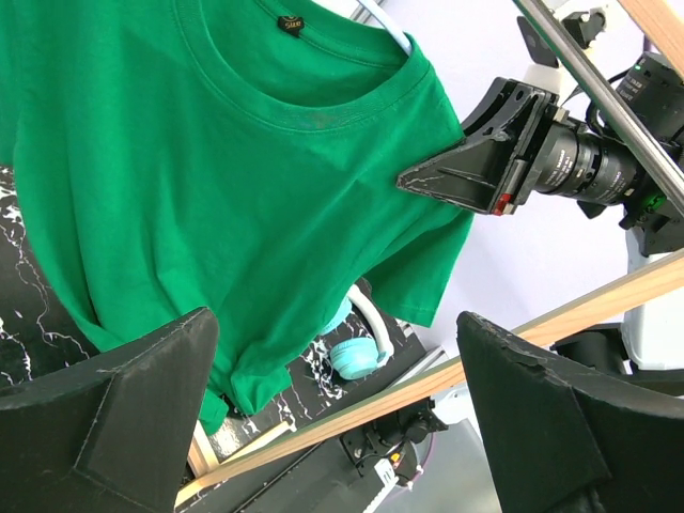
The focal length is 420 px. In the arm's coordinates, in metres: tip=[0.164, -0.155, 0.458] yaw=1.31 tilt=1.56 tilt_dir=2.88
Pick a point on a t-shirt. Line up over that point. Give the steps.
T-shirt: pixel (207, 152)
Where the gripper would land: (61, 500)
Offset right in the image ≈ -0.037 m (measured parallel to the ground, though from here the point appears right of the landing spot)
Offset up in the image ≈ 0.208 m
Image right, in the arm's axes = (cos(yaw), sin(yaw)) = (cos(1.31), sin(1.31)) = (0.258, 0.966)
Image up, in the arm's axes = (-sin(yaw), cos(yaw)) = (-0.966, 0.258)
Move = offset right · image right + offset up · image up = -0.037 · (0.258, 0.966) + 0.208 · (-0.966, 0.258) = (-0.210, 0.018) m
Target = tip + move = (0.164, -0.155) + (-0.210, 0.018) = (-0.046, -0.137) m
Distance to move = √((-0.210)² + 0.018²) = 0.211 m
Lined up before moving (within 0.02 m)? 0.211 ≥ 0.02, so no
